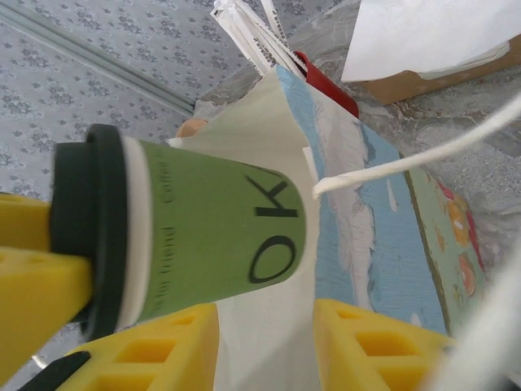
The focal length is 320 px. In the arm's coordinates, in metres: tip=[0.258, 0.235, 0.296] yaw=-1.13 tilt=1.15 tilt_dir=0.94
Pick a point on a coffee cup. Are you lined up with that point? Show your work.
Coffee cup: at (212, 236)
Spot straight below the gripper: (513, 342)
Offset right in the image: about -0.020 m
Offset up in the image: about 0.030 m
Image right, in the arm's axes = (cos(yaw), sin(yaw)) = (cos(-1.13), sin(-1.13)) = (0.427, -0.904)
Image up, in the arm's axes = (-sin(yaw), cos(yaw)) = (0.904, 0.427)
Move = offset right * image right + offset up * image up = -0.020 * (0.427, -0.904) + 0.030 * (0.904, 0.427) = (0.019, 0.031) m
Goal = tip + move = (0.258, 0.235) + (0.019, 0.031) = (0.277, 0.266) m
Length of the move = sqrt(0.019^2 + 0.031^2) = 0.036 m
Lined up (within 0.02 m)? 0.036 >= 0.02, so no
